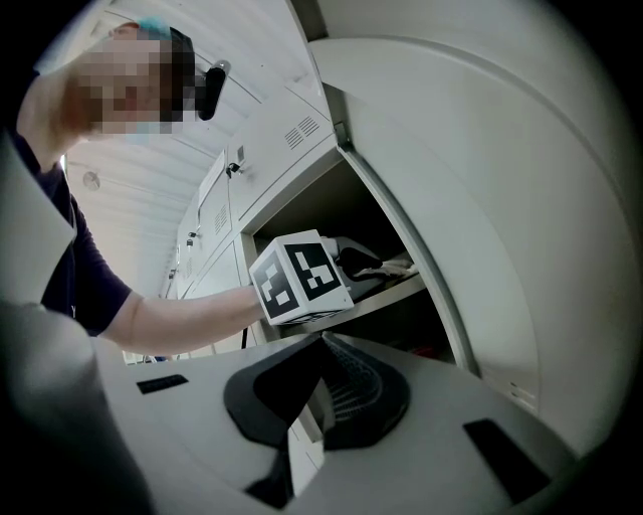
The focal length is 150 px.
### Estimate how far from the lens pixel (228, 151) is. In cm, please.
about 41.9cm

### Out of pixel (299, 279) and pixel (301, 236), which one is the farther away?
pixel (301, 236)

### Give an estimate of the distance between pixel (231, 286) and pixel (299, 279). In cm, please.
about 24.4cm

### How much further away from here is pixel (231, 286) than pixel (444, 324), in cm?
about 17.1cm

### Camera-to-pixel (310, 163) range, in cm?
about 21.7cm

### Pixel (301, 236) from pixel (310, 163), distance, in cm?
about 14.7cm

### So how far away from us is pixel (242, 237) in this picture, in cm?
about 28.8cm

